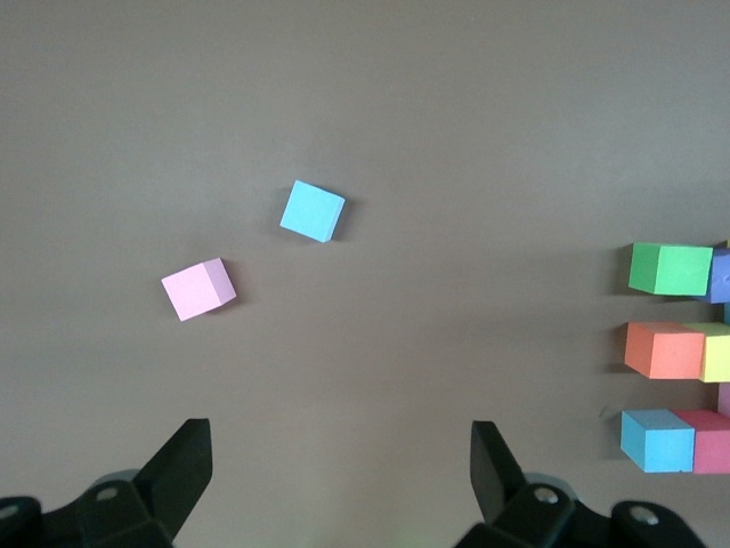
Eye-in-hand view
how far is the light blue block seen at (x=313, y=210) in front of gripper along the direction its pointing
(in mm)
389 mm more.
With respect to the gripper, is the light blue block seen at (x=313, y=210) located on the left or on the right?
Should be left.
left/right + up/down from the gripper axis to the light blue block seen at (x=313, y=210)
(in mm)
Move 58 mm left and 112 mm up.
